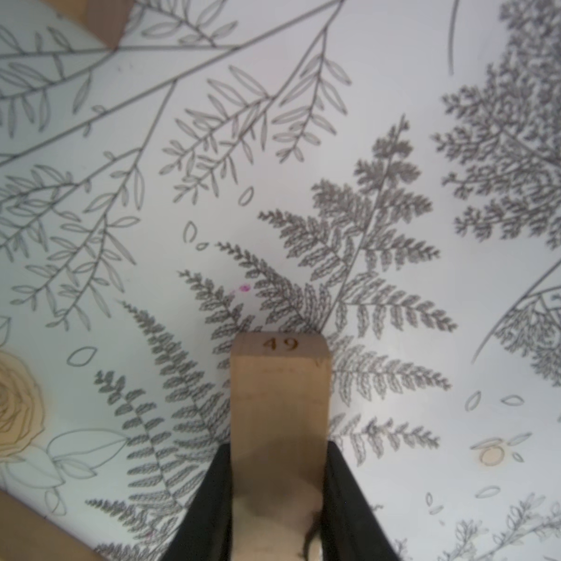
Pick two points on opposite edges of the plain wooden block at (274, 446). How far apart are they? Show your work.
Actual size ~ 2.5 cm
Endpoints: (230, 446), (326, 446)
Size in the image = 326 - 230 = 96 px
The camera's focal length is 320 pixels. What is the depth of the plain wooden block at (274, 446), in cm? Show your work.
Distance = focal length * actual size / size in the image = 320 * 2.5 / 96 = 8.3 cm
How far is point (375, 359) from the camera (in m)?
0.091
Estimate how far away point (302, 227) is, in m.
0.081
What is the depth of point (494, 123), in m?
0.075
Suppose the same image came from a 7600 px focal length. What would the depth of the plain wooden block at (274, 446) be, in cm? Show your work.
Distance = focal length * actual size / size in the image = 7600 * 2.5 / 96 = 197.9 cm
